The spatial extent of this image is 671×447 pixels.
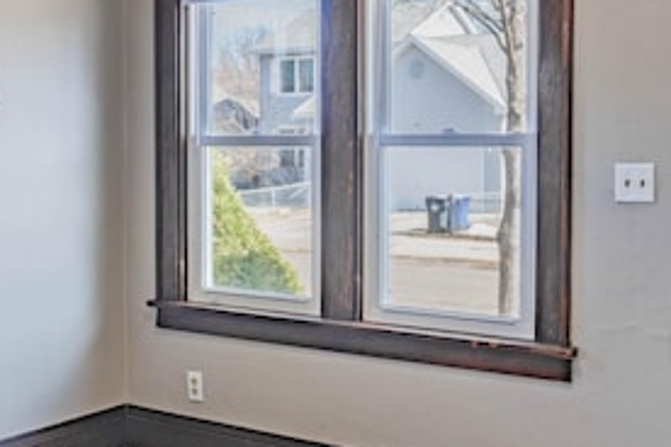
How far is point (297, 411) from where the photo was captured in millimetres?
3928

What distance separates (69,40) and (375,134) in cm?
129

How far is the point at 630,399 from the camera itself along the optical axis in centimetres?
324

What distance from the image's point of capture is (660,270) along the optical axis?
317 cm

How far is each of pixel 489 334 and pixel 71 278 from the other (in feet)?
5.56

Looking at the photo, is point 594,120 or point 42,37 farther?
point 42,37

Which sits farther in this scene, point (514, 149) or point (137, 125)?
point (137, 125)

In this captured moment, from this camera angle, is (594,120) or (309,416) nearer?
(594,120)

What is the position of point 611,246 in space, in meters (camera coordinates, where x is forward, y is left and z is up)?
(3.25, -0.86, -0.07)

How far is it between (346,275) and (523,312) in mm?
677

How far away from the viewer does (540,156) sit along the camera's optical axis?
11.0ft

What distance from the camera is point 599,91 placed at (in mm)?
3231

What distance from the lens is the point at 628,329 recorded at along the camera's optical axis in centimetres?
323

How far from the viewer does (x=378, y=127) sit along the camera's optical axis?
3718 millimetres

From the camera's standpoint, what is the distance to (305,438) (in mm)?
3909

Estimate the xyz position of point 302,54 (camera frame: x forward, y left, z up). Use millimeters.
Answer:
(3903, 125, 641)

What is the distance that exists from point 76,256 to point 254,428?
0.99 m

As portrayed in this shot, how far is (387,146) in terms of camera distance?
371cm

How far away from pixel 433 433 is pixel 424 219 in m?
0.74

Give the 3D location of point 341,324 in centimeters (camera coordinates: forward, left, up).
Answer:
(380, -2, -37)

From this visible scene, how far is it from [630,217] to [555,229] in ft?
0.80
